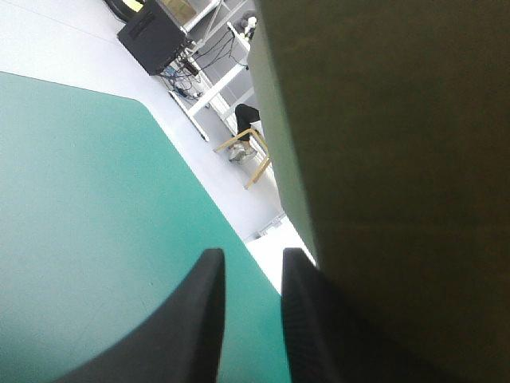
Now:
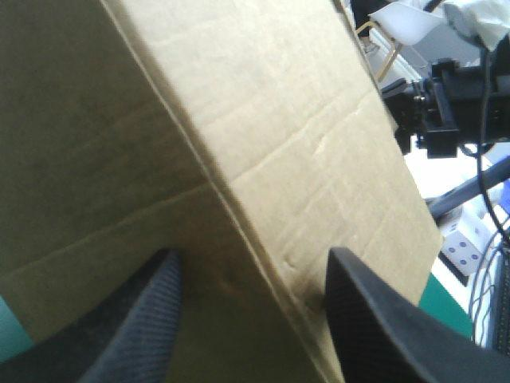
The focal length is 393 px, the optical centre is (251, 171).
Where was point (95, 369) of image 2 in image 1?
on the gripper
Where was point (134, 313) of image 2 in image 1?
on the gripper
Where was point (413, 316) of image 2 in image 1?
on the gripper
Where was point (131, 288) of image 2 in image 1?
on the gripper
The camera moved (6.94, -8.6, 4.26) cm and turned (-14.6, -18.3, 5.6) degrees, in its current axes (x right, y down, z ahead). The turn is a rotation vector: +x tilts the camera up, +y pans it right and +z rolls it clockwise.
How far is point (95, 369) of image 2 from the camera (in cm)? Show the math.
Same point in image 1: it moves with the camera, so can't triangulate
Depth ≈ 6.2 cm
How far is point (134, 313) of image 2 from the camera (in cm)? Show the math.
Same point in image 1: it moves with the camera, so can't triangulate
Depth ≈ 8.1 cm
